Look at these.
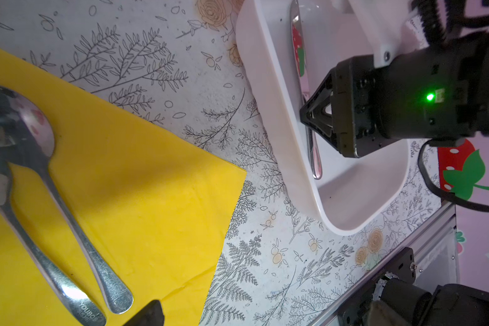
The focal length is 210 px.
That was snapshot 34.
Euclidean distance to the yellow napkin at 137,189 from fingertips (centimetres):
14.2
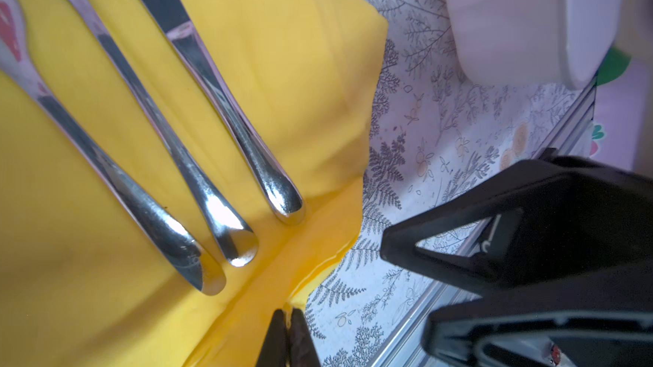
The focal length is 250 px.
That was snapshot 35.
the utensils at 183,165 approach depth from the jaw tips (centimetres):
3.4
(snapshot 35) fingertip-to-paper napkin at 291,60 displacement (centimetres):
0.2 to the right, then 8.1 up, then 7.2 forward
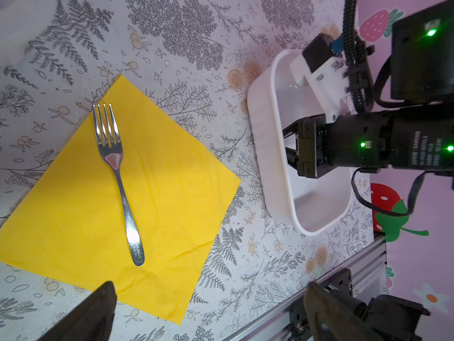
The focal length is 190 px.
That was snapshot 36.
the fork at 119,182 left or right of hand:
left
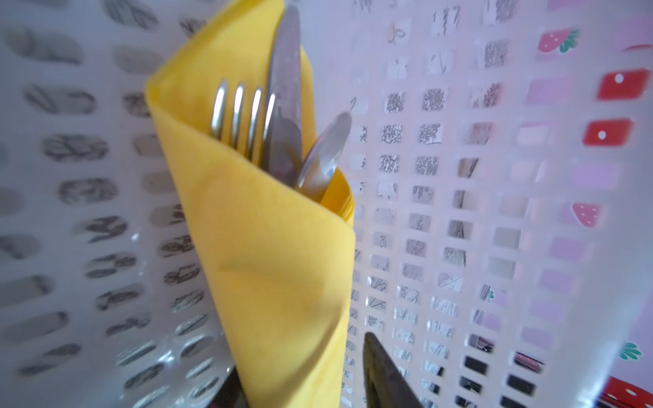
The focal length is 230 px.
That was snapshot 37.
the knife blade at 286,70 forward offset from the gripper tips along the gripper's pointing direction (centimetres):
2.7
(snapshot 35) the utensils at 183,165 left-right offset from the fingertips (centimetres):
4.2 to the left
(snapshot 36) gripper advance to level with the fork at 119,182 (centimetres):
12.6
